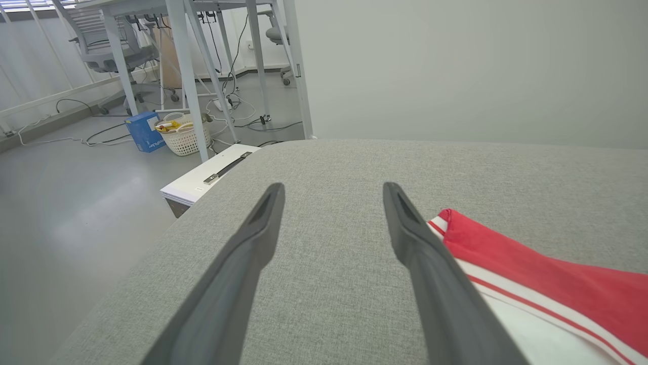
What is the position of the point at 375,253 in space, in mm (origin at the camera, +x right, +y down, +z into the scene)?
(50, 78, 239)

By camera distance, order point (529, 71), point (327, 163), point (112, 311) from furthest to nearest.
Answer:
1. point (529, 71)
2. point (327, 163)
3. point (112, 311)

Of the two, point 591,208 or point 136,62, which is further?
point 136,62

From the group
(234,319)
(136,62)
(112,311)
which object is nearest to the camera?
(234,319)

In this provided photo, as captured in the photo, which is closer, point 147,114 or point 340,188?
point 340,188

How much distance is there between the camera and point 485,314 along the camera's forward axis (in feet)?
0.187

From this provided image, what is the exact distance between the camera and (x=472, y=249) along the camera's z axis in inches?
7.85

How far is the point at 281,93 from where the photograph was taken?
230.0 centimetres

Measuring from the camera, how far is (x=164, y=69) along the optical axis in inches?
91.82

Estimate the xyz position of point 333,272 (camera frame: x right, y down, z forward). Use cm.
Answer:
(0.9, 9.3, 22.9)

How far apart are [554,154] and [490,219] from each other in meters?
0.207

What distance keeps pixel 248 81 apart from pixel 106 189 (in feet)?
6.537

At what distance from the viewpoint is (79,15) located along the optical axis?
72.05 inches

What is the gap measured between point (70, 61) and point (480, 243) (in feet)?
11.593

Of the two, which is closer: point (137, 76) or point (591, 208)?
point (591, 208)

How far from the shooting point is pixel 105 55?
2.014 m

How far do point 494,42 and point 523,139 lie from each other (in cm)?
24.2

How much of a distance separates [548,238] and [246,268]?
0.923ft

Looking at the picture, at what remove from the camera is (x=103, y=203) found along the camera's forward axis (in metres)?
1.174

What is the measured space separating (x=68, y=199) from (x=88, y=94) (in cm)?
189.8

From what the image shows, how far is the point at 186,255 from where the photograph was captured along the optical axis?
0.907 feet

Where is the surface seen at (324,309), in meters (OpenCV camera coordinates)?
(0.000, 0.114, 0.203)

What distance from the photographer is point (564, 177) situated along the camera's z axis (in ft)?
0.969
